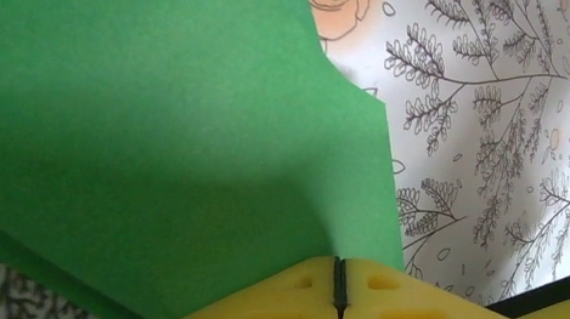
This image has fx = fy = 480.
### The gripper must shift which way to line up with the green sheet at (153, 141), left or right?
Left

